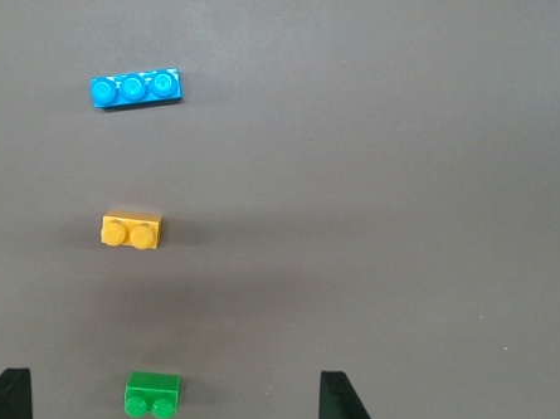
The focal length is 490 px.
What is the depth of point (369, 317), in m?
0.603
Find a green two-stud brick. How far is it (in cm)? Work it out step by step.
Pixel: (154, 396)
Endpoints: (124, 392), (179, 399)
Apparent size = sqrt((179 - 124)^2 + (399 - 392)^2) = 55 px
Actual size ≈ 6.5 cm
Distance from the camera = focal length * actual size / apparent size = 490 * 6.5 / 55 = 57.9 cm
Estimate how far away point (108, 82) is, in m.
0.508
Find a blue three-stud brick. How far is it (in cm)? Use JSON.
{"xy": [135, 91], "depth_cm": 51.1}
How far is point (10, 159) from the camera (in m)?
0.567
